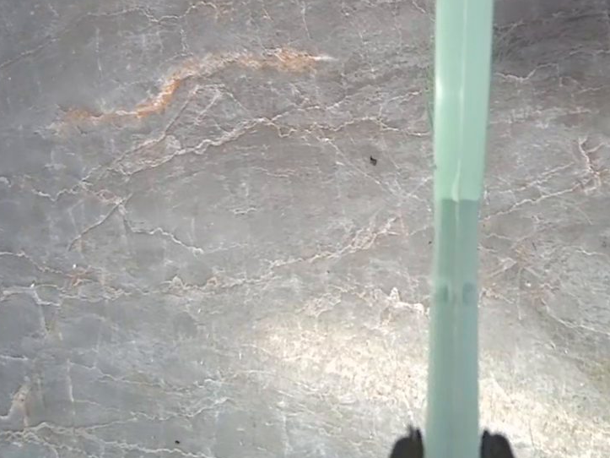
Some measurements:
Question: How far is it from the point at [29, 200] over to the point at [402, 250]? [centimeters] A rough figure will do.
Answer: Roughly 24cm in a straight line.

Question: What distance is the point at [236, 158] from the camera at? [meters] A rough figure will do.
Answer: Estimated at 0.32m.

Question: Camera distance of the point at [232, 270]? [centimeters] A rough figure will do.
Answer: Approximately 33cm.

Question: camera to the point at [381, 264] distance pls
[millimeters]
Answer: It's roughly 283mm from the lens.

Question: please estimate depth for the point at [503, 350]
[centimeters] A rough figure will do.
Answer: Maybe 26cm.

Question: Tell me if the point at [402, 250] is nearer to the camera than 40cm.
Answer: Yep.

